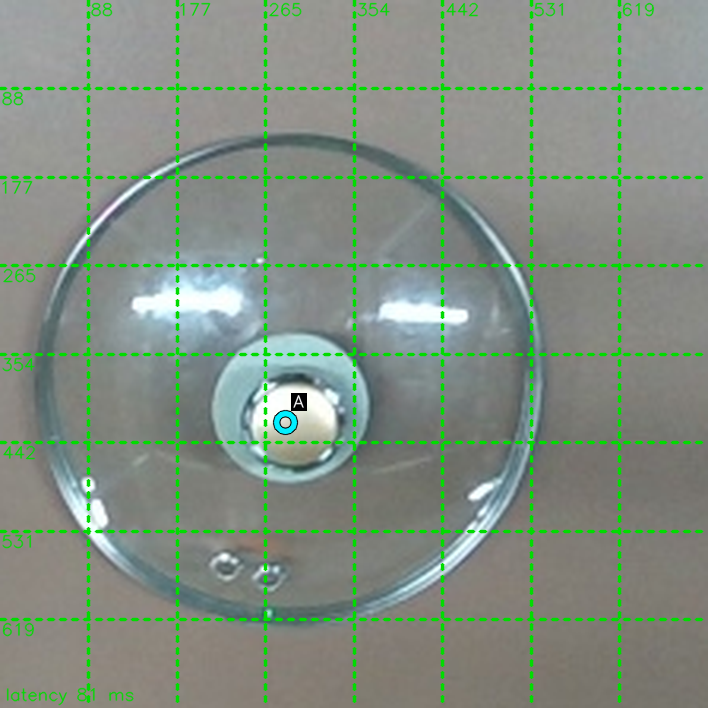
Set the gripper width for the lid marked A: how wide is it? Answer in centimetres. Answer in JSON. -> {"answer_cm": 24.0}
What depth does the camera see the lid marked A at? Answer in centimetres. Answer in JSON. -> {"answer_cm": 53.4}
